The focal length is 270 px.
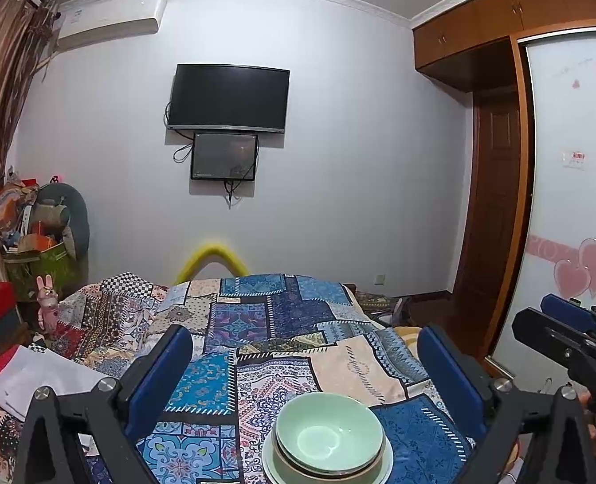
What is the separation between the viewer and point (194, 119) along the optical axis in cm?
143.9

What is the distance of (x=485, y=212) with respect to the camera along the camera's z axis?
191.3 centimetres

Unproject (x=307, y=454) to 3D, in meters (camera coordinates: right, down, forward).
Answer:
(0.011, 0.290, 0.290)

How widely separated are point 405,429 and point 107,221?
186.8 cm

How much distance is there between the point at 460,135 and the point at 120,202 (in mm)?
2781

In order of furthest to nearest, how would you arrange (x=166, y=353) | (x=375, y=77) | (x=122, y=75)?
(x=375, y=77) > (x=122, y=75) > (x=166, y=353)

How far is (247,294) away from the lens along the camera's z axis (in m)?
1.002

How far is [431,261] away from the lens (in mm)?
2244

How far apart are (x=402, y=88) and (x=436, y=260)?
1535 millimetres

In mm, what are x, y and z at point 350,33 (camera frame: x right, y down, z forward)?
(383, -1593, 1600)

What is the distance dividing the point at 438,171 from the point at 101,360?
2505mm

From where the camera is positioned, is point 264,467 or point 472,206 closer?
point 264,467

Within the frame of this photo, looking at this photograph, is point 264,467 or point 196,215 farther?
point 196,215

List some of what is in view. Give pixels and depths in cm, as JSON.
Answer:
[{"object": "patchwork-patterned bedspread", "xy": [261, 318], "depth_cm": 89.7}, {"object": "glossy pale-green ceramic bowl", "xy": [330, 433], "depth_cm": 33.3}, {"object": "brown-rimmed green bowl", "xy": [327, 468], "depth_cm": 23.2}]

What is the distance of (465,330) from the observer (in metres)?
1.797

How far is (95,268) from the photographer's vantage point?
4.896ft

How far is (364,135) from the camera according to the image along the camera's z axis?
1.812m

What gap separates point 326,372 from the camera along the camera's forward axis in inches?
21.30
